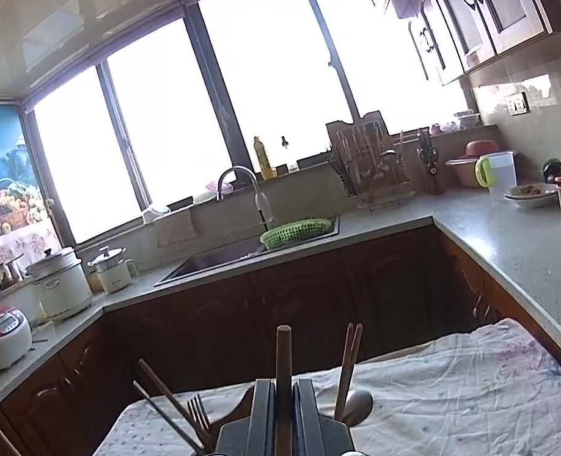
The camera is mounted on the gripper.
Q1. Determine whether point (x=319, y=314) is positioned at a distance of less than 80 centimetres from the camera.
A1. No.

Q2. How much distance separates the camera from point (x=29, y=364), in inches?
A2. I'd estimate 38.5 inches.

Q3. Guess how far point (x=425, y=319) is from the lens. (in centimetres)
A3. Close to 134.8 centimetres.

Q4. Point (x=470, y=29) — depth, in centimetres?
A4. I'd say 93.6 centimetres.

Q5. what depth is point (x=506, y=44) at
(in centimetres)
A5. Approximately 75.1 centimetres.

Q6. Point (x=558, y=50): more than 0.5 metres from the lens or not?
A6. Yes.

